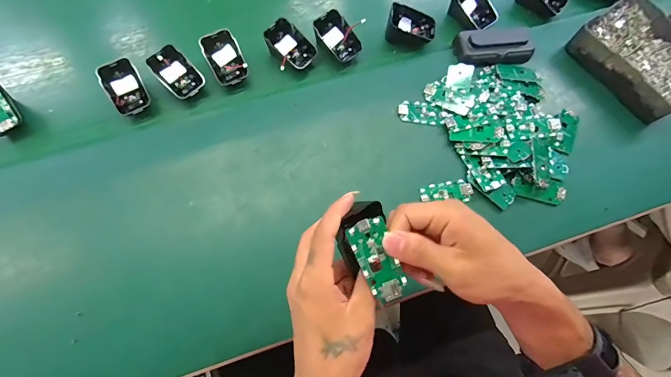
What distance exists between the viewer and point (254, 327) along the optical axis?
40.2 cm

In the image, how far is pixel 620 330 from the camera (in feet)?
3.599

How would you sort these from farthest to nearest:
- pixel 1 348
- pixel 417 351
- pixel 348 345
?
pixel 417 351 > pixel 1 348 > pixel 348 345

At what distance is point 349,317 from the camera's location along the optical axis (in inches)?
10.92

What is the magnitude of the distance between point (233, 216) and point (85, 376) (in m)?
0.218

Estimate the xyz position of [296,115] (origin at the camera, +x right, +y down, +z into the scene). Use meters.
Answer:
(-0.052, -0.097, 0.492)

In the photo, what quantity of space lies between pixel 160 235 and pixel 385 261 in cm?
28.1

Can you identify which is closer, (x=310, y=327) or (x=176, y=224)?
(x=310, y=327)

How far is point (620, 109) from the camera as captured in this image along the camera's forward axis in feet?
1.698

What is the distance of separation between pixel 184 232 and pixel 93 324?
132mm

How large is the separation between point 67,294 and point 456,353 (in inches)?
20.61

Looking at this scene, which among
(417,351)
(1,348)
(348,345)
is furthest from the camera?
(417,351)

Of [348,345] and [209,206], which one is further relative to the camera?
[209,206]

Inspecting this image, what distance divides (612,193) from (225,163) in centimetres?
58.1

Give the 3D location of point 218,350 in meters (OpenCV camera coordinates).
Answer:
(-0.124, 0.171, 0.393)

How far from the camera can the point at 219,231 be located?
43.4 cm

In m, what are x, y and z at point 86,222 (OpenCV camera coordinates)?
(-0.292, 0.039, 0.434)

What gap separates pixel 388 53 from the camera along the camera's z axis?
21.37 inches

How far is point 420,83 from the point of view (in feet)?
1.684

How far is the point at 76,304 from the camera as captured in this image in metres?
0.405

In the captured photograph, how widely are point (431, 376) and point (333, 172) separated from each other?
34.0 centimetres

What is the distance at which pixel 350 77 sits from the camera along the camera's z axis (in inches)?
20.24

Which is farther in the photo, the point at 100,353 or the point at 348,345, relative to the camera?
the point at 100,353
